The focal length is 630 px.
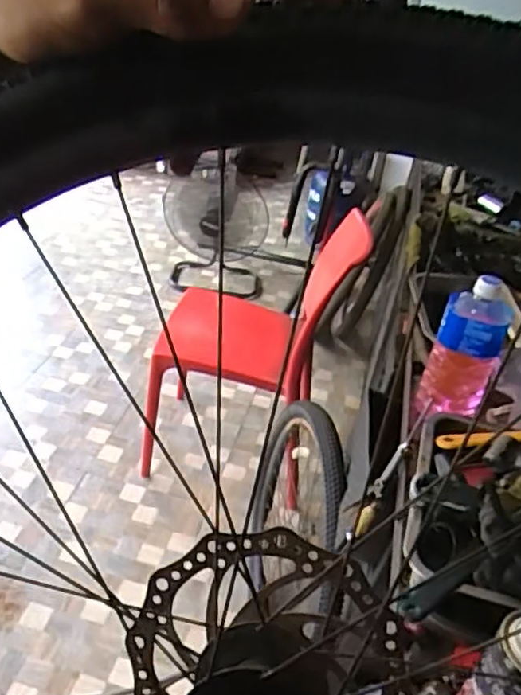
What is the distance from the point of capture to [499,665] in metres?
0.467

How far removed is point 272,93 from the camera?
0.931ft

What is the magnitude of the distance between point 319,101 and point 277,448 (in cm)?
136.0

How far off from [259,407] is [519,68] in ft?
6.825

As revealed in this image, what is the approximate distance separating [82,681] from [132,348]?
1327mm

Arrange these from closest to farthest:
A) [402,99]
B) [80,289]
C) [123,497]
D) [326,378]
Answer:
[402,99]
[123,497]
[326,378]
[80,289]

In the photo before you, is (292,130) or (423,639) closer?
(292,130)

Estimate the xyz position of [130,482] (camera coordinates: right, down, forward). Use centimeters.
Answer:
(-40.5, 41.9, 191.8)

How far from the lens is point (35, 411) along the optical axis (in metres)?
2.156

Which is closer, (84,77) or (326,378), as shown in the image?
(84,77)

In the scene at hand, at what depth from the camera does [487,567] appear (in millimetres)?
585

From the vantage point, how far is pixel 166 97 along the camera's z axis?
0.275 meters

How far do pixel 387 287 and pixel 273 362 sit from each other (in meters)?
0.839

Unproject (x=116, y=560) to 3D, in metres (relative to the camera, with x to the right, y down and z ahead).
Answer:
(-0.400, 0.594, 1.702)

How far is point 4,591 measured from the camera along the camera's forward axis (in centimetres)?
153.4

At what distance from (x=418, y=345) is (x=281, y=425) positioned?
52.3cm

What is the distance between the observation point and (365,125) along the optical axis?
0.280m

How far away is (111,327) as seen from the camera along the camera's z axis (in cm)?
268.0

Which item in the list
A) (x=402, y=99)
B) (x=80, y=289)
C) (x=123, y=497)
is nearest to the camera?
(x=402, y=99)

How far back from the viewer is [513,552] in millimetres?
583

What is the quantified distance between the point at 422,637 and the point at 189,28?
0.597 m

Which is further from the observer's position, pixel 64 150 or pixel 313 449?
pixel 313 449

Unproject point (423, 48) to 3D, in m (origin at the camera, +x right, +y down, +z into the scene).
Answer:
(0.066, -0.122, 0.275)
